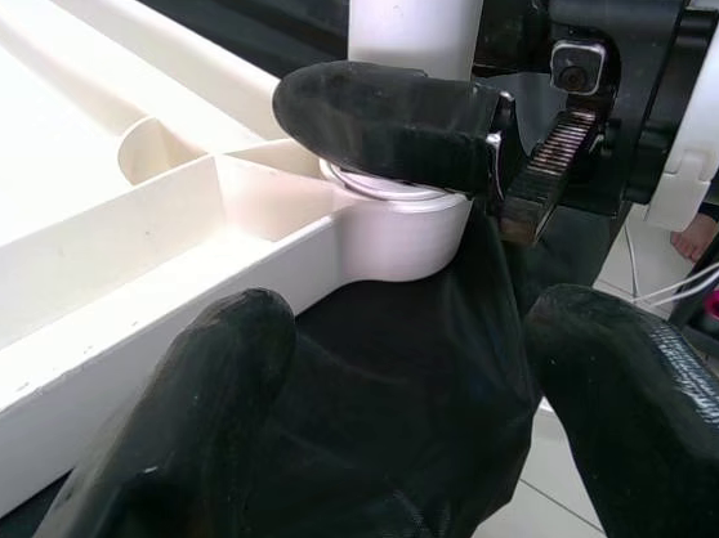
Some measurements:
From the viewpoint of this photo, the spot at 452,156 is 88 mm away.
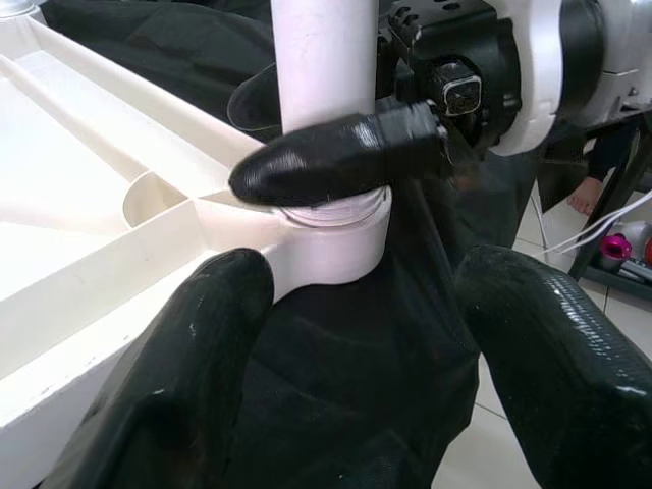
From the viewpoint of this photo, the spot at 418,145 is 106 mm away.
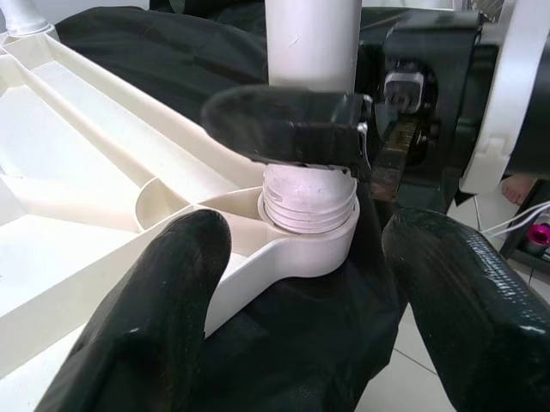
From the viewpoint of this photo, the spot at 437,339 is 68 mm away.
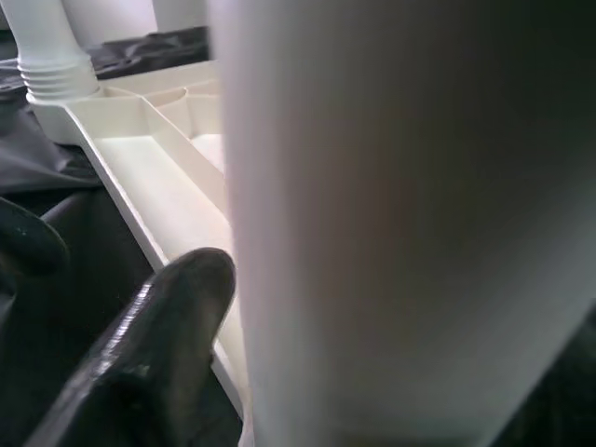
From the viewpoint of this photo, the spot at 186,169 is 235 mm away.
